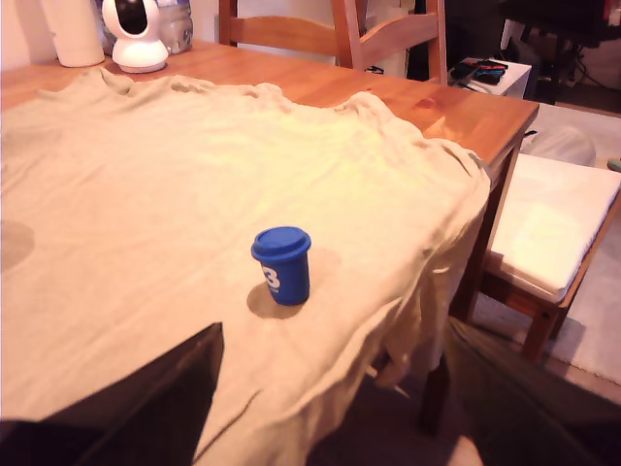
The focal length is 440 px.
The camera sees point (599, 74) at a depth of 267.0 centimeters.
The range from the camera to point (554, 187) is 87.4 centimeters.
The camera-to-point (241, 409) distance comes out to 21.4 centimeters.
